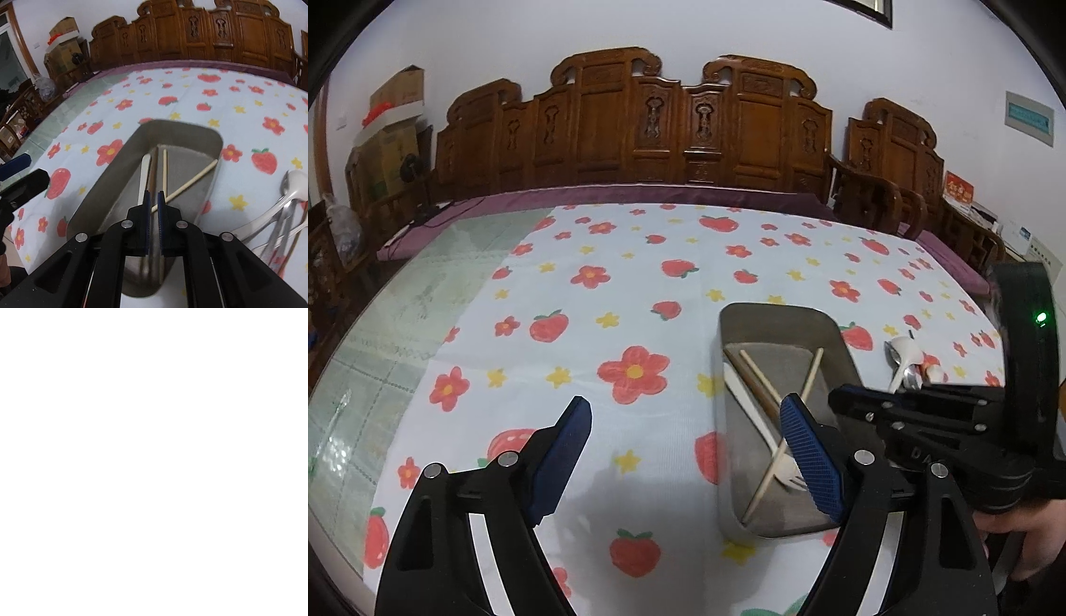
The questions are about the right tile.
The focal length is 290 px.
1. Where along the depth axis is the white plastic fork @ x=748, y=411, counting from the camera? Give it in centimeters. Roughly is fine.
I'd say 24 centimeters.
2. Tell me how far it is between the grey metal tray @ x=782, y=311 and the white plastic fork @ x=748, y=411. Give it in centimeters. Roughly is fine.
About 11 centimeters apart.
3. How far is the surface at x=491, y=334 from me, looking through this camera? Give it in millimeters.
Depth: 300 millimeters.
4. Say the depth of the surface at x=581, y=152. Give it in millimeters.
1095 millimeters or so.
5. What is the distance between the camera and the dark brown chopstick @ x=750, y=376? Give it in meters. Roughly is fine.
Its depth is about 0.28 meters.
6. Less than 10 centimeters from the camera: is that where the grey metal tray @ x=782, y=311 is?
Nope.
